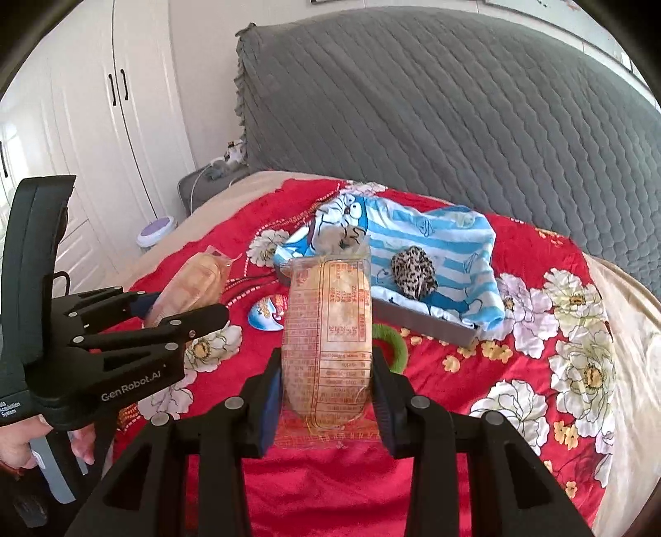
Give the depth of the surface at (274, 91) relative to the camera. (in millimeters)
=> Looks like 620 millimeters.
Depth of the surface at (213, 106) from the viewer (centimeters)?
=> The camera is 103.7 centimeters from the surface at (213, 106).
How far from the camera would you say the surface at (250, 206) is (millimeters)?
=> Roughly 557 millimeters from the viewpoint.
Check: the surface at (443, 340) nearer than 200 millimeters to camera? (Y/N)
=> N
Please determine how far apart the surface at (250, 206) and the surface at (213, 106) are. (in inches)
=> About 41.8 inches.
